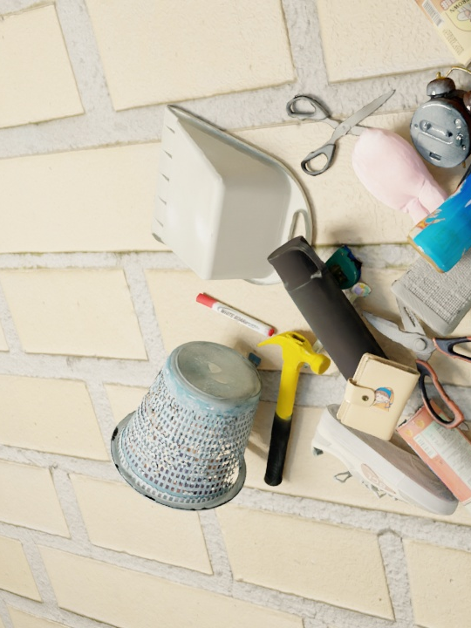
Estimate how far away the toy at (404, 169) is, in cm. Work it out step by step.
Edge pixels: (358, 135), (434, 211)
True size across the line of sight ≈ 13.3 cm
Size in pixels = √((434 − 358)² + (211 − 135)²) = 107 px
Focal length ≈ 800 px
Depth = focal length × true size ÷ size in pixels = 800 × 13.3 ÷ 107 = 99.4 cm
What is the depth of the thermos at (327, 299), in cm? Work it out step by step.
Edge pixels: (283, 244), (359, 363)
True size across the line of sight ≈ 19.4 cm
Size in pixels = √((359 − 283)² + (363 − 244)²) = 141 px
Depth = focal length × true size ÷ size in pixels = 800 × 19.4 ÷ 141 = 110.1 cm
